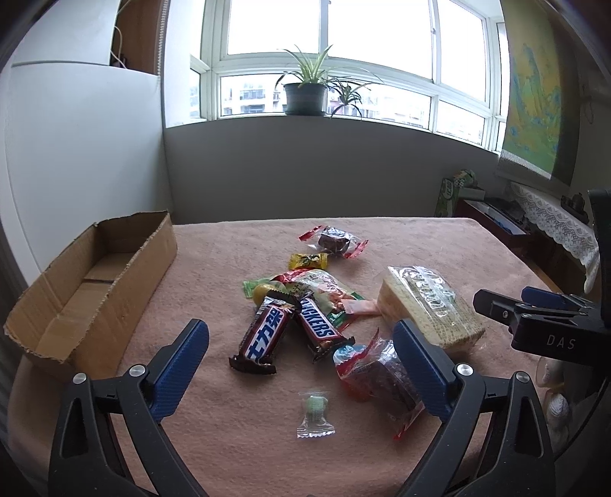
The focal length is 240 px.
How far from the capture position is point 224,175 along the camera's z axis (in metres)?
0.763

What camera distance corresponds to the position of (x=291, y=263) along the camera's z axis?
0.304 meters

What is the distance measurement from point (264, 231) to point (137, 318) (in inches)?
9.45

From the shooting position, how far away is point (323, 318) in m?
0.200

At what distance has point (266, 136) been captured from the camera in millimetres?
715

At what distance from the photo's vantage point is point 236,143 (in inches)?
28.02

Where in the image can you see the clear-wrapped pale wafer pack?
(432, 306)

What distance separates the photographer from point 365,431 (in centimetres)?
12.9

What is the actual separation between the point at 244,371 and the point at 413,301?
0.159 meters

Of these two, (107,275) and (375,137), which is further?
(375,137)

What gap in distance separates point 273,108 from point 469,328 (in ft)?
5.157

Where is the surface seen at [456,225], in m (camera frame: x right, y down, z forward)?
(0.337, -0.061, 0.428)

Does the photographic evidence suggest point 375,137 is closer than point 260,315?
No

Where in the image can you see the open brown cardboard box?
(96,283)

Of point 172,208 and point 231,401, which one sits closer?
point 231,401

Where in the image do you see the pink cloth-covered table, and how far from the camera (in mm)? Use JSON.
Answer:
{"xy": [382, 237], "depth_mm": 375}

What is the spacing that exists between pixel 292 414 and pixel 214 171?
2.589 ft

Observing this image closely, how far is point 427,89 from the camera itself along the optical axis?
1.251 meters

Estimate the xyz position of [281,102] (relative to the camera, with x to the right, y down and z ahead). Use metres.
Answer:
(-0.130, -0.986, 1.299)

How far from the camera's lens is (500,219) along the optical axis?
0.698 metres
